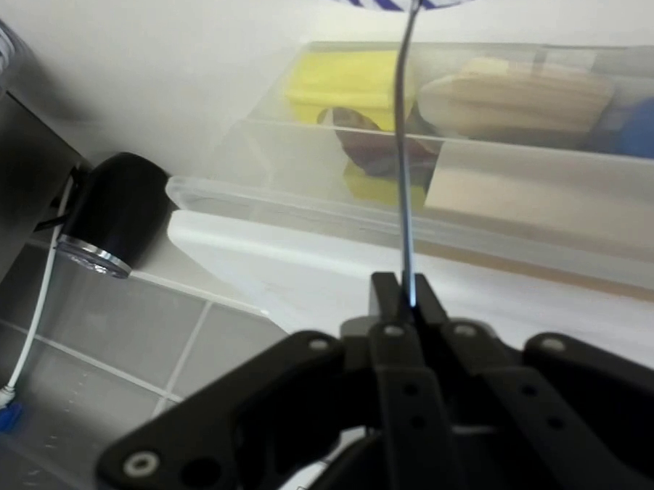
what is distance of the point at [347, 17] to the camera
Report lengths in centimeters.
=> 26.9cm
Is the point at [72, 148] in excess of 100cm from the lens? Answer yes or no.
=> no
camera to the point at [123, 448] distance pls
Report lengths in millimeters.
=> 87mm
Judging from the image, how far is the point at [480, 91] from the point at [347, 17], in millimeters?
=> 76mm
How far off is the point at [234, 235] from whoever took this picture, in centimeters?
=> 24.9cm
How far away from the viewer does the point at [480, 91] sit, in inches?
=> 10.3in
